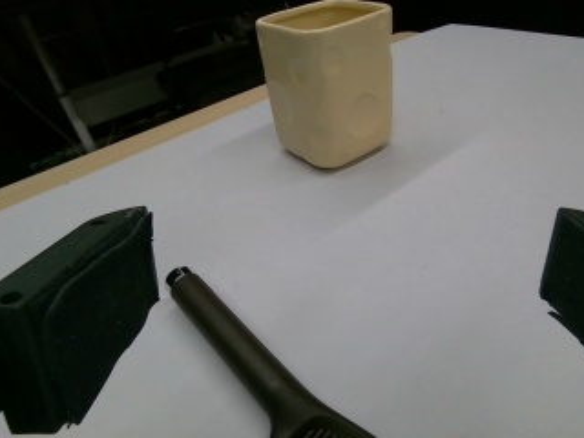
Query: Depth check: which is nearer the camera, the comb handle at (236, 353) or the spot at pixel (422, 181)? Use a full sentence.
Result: Between the comb handle at (236, 353) and the spot at pixel (422, 181), the lens is nearest to the comb handle at (236, 353).
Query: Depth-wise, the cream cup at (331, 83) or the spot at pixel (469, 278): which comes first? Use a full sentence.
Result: Of the cream cup at (331, 83) and the spot at pixel (469, 278), the shallower in depth is the spot at pixel (469, 278).
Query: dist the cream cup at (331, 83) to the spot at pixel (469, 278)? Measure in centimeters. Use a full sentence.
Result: The distance separating the cream cup at (331, 83) and the spot at pixel (469, 278) is roughly 15.7 centimetres.
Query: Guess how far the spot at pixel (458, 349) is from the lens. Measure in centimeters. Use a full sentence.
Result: The spot at pixel (458, 349) has a depth from the camera of 18.4 centimetres.
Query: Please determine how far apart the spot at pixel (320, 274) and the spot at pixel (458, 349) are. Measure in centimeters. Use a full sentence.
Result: The vector from the spot at pixel (320, 274) to the spot at pixel (458, 349) has a length of 8.7 centimetres.
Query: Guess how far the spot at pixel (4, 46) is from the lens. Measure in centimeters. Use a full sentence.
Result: Along the camera's viewing axis, the spot at pixel (4, 46) is 149.9 centimetres out.
